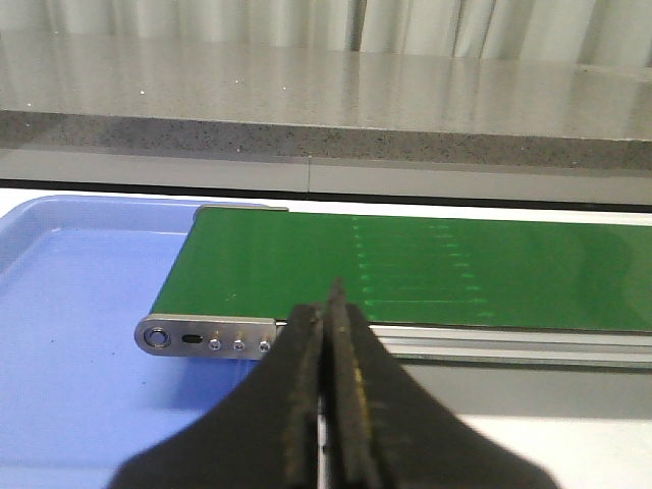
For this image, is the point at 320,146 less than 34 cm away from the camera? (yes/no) No
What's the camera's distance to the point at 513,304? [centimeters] About 32.9 cm
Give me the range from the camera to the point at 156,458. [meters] About 0.060 m
